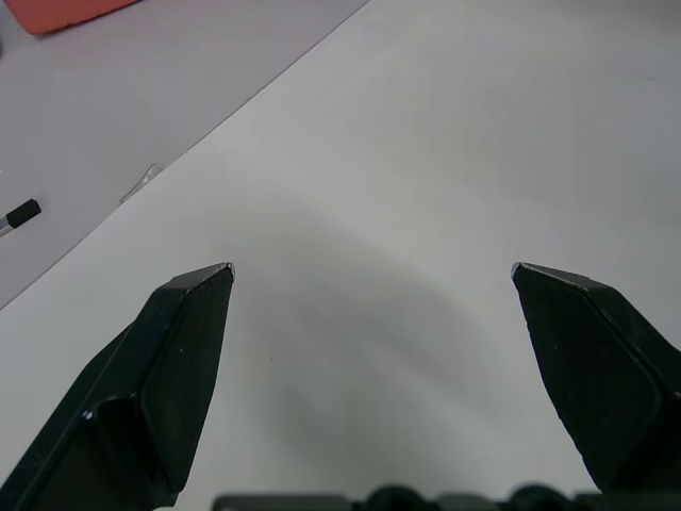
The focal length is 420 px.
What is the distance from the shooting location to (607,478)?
0.07 m

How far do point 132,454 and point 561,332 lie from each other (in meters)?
0.08

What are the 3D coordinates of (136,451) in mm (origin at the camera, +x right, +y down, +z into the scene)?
(-30, 29, 62)

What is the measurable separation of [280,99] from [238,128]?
40 mm

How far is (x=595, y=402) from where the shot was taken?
0.07 metres

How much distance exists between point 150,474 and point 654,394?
0.249 feet

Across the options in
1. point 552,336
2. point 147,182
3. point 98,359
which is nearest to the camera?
point 98,359

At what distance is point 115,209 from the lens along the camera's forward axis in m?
0.30

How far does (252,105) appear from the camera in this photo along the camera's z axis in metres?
0.33

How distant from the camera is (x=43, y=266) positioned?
0.29 m

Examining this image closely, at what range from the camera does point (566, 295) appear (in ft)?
0.26

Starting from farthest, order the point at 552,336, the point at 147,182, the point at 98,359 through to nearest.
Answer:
the point at 147,182
the point at 552,336
the point at 98,359

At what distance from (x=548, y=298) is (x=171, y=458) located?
0.08 meters

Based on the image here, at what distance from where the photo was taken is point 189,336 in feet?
0.24

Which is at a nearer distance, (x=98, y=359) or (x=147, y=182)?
(x=98, y=359)

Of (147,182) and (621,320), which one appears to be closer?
(621,320)

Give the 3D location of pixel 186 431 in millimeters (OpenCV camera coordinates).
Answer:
(-26, 30, 70)

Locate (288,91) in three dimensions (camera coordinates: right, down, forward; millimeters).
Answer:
(-40, -130, 327)

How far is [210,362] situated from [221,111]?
0.961ft

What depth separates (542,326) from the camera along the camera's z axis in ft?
0.29

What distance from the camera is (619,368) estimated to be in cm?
6.5

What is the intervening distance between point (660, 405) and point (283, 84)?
32.9cm
